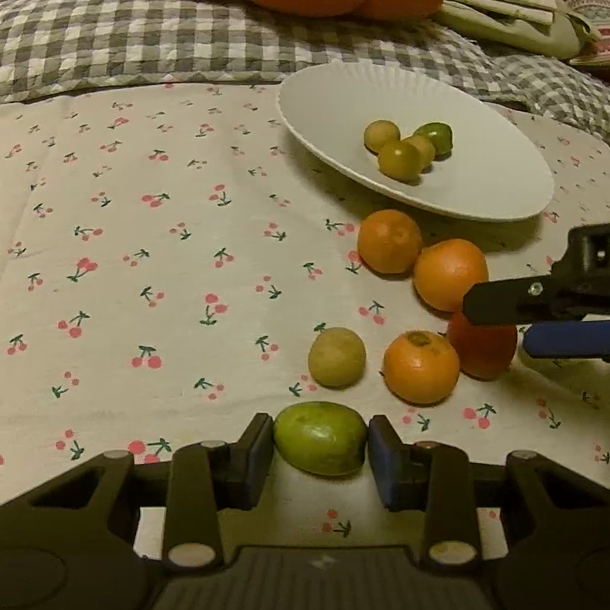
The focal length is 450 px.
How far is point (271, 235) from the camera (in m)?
0.246
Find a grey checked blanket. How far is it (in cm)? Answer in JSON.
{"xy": [59, 40], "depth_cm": 28.7}
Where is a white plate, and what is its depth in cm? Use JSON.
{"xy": [481, 188], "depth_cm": 30.7}
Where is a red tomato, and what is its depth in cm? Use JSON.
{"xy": [483, 349], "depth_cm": 20.3}
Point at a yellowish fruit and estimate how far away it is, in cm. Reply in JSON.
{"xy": [337, 356], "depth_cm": 18.8}
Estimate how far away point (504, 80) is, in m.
0.429
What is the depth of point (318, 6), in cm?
33.6
